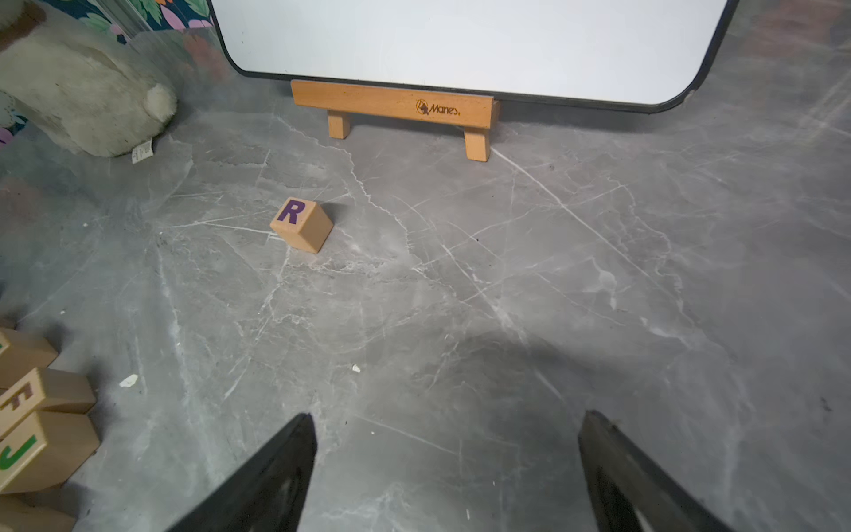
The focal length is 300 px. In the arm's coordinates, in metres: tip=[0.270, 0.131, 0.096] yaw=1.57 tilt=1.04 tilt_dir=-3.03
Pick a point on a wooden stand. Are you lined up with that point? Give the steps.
Wooden stand: at (468, 111)
Spot straight below the gripper: (467, 445)
Offset right in the picture ≈ 0.014 m
Offset up in the picture ≈ 0.198 m
Picture right, in the arm's axes = (cos(yaw), sin(yaw)) = (cos(1.57), sin(1.57)) = (0.001, 1.000)
Picture up, in the arm's axes = (-sin(yaw), cos(yaw)) = (-1.000, 0.001)
Move = offset right × picture right + offset up × picture up = 0.014 × (0.001, 1.000) + 0.198 × (-1.000, 0.001) = (-0.198, 0.014) m
Target = tip + move = (0.270, 0.131) + (-0.198, 0.014) = (0.072, 0.145) m
Distance to move = √((-0.198)² + 0.014²) = 0.198 m
Lined up (within 0.02 m)? 0.198 ≥ 0.02, so no
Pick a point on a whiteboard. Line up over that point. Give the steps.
Whiteboard: at (625, 54)
Spot straight below the gripper: (467, 445)
Offset right in the picture ≈ 0.116 m
Offset up in the picture ≈ 0.199 m
Picture right, in the arm's axes = (cos(yaw), sin(yaw)) = (cos(1.57), sin(1.57)) = (0.001, 1.000)
Picture up, in the arm's axes = (-sin(yaw), cos(yaw)) = (-1.000, 0.001)
Move = offset right × picture right + offset up × picture up = 0.116 × (0.001, 1.000) + 0.199 × (-1.000, 0.001) = (-0.199, 0.116) m
Target = tip + move = (0.270, 0.131) + (-0.199, 0.116) = (0.071, 0.247) m
Distance to move = √((-0.199)² + 0.116²) = 0.230 m
Lined up already (within 0.02 m)? 0.230 ≥ 0.02, so no
